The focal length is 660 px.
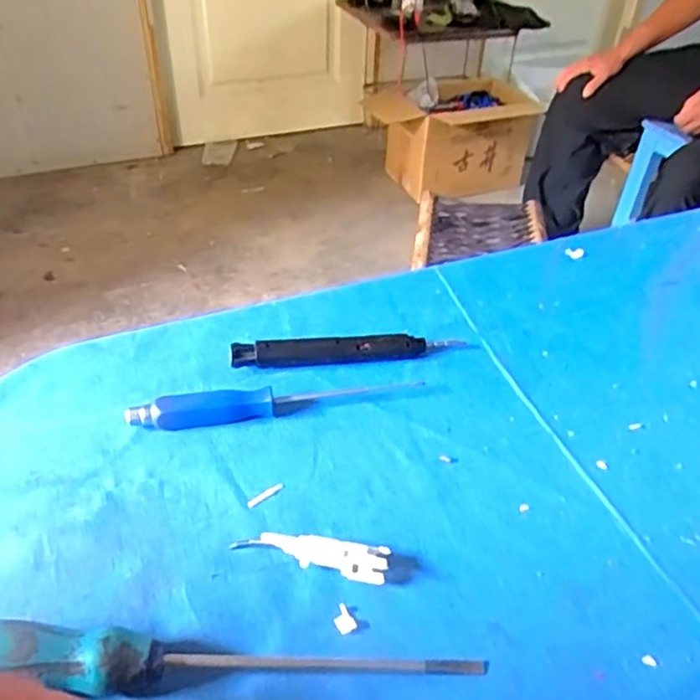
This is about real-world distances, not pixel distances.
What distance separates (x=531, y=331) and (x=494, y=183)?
1639mm

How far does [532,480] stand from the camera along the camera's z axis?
1.309ft

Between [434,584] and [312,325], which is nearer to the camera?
[434,584]

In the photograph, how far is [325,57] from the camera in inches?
86.33

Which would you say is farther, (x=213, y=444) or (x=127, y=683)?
(x=213, y=444)

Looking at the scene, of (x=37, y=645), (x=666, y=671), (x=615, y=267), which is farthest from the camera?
(x=615, y=267)

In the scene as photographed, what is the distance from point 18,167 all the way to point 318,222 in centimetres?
96.6

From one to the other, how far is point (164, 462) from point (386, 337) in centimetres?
17.8

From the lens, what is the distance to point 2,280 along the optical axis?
5.552 feet

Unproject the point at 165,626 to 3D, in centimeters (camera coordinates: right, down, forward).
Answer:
(-8.9, 13.4, 32.0)

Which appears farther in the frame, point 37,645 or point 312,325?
point 312,325

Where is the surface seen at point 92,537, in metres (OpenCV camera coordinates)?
(-0.140, 0.102, 0.358)

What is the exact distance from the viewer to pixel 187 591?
1.101ft

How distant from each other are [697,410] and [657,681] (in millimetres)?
205

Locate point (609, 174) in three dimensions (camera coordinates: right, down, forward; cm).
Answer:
(85.0, -57.5, 216.9)

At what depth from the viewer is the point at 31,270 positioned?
168.2 centimetres

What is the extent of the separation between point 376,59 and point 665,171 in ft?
3.972

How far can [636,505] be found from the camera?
0.387m

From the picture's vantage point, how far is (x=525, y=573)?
1.152ft

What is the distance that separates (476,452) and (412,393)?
63 mm

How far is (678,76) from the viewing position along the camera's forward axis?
4.589 ft

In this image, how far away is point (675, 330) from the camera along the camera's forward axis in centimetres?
52.0

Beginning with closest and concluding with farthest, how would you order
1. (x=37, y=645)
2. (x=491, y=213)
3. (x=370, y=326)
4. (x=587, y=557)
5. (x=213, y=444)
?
(x=37, y=645) < (x=587, y=557) < (x=213, y=444) < (x=370, y=326) < (x=491, y=213)
